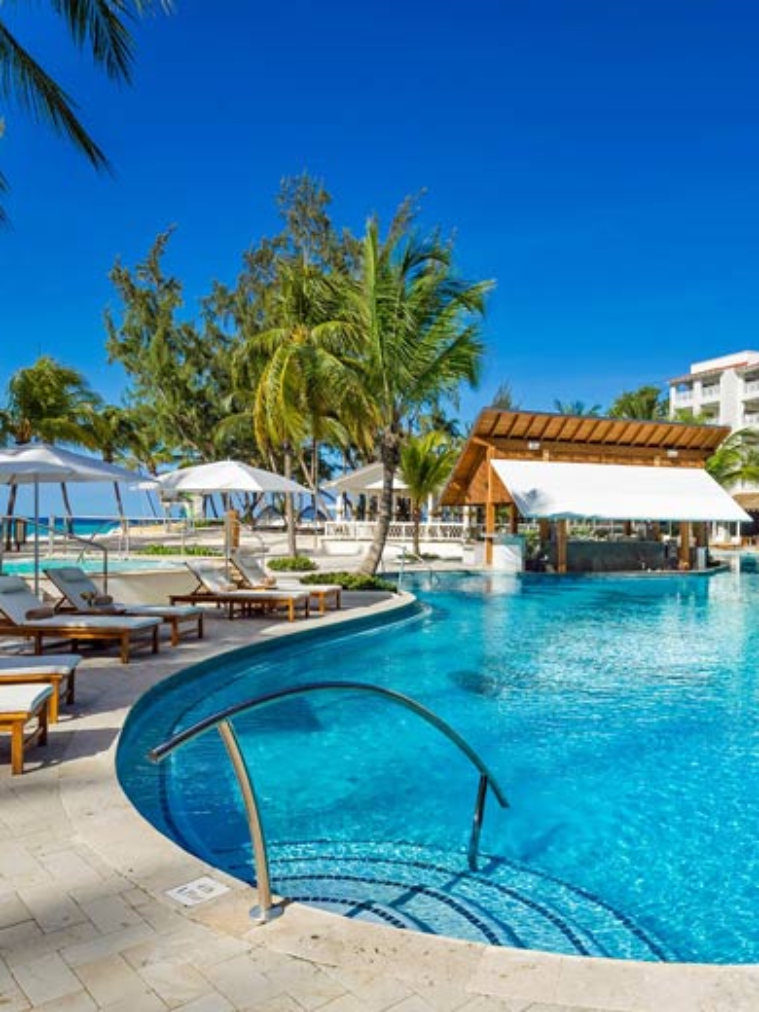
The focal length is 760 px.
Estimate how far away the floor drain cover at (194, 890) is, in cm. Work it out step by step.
Endpoints: (167, 895), (229, 890)
Real size ≈ 26.6 cm
Size in the image = sqrt((229 - 167)^2 + (895 - 890)^2) = 62 px
Depth = focal length * real size / size in the image = 760 * 26.6 / 62 = 326.1 cm
